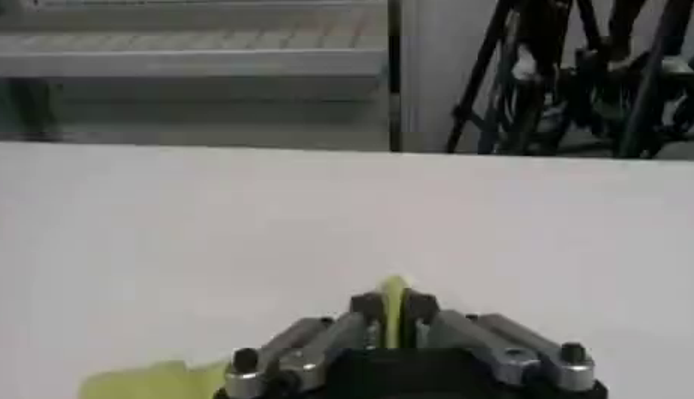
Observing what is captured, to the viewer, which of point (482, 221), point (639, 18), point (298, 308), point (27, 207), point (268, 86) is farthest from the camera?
point (268, 86)

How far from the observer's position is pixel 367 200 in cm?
28.9

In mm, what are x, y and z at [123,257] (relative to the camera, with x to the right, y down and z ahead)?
(-112, 29, 259)

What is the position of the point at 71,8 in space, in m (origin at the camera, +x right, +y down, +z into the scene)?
(-0.622, -0.433, 1.164)

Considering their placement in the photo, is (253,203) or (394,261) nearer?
(394,261)

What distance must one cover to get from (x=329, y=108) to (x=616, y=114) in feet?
2.044

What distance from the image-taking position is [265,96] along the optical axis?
1205 millimetres

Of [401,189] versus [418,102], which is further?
[418,102]

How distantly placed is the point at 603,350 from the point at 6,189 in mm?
352

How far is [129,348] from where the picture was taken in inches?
8.09

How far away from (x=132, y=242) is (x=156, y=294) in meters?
0.050

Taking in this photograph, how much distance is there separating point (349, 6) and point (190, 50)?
1.218 ft

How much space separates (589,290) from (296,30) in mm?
809

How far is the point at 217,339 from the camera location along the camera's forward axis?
0.206 meters

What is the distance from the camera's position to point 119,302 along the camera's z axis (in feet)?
0.755

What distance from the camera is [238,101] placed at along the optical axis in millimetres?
1220

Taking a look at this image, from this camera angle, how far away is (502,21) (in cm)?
97.4

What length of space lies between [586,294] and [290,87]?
104.8 cm

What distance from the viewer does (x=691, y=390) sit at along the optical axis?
0.166 meters

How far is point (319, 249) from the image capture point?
0.252 metres

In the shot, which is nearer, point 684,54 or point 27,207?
point 27,207

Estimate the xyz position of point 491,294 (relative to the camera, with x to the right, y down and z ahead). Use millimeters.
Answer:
(64, 42, 215)

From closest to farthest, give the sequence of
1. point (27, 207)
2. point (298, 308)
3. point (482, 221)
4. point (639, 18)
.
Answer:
1. point (298, 308)
2. point (482, 221)
3. point (27, 207)
4. point (639, 18)
